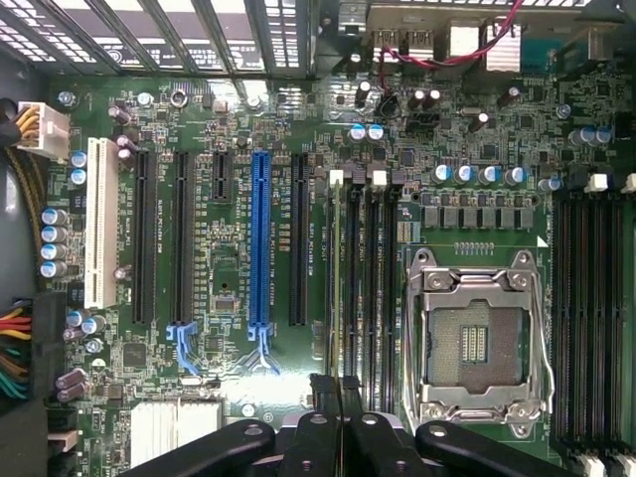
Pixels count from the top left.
Prompt: How far away from the viewer does the white end clip at column 336, row 176 sit? Give it in centimeters.
Response: 20 centimeters

Prompt: How far away from the viewer does the socket at column 477, row 343 sit? Give it in centimeters.
Response: 21 centimeters

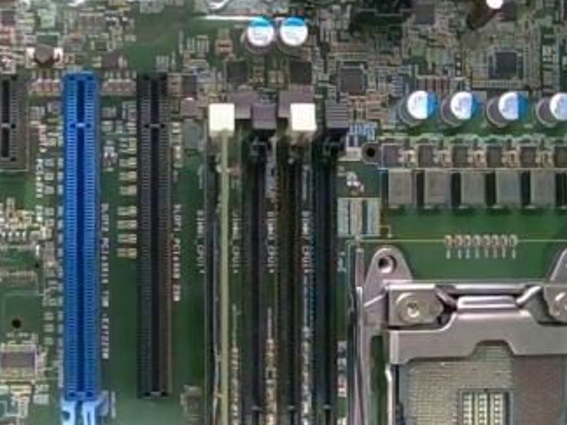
Prompt: How far away from the viewer does the ram at column 223, row 334 sit? Give it in centimeters.
Response: 20 centimeters

Prompt: How far away from the viewer does point column 475, row 410 sit? Give it in centimeters.
Response: 21 centimeters

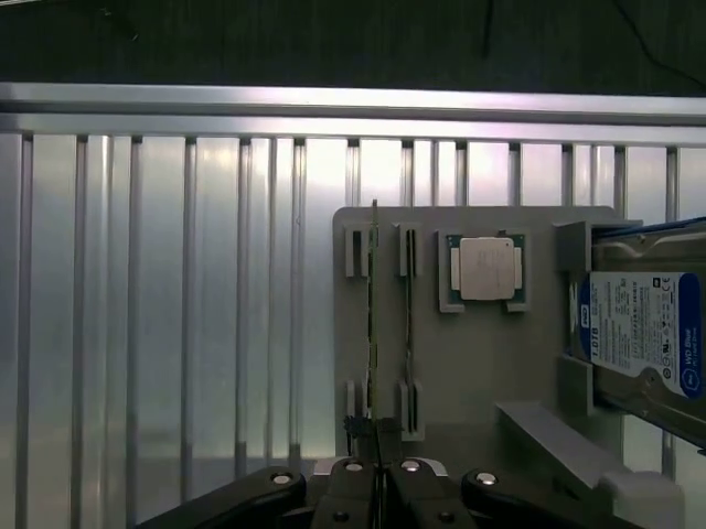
Prompt: How far away from the viewer does the grey holder at column 475, row 364 sit? Give it in centimeters.
Response: 31 centimeters

Prompt: How far away from the viewer does the square processor chip at column 485, row 267 sit? Give it in centimeters.
Response: 30 centimeters

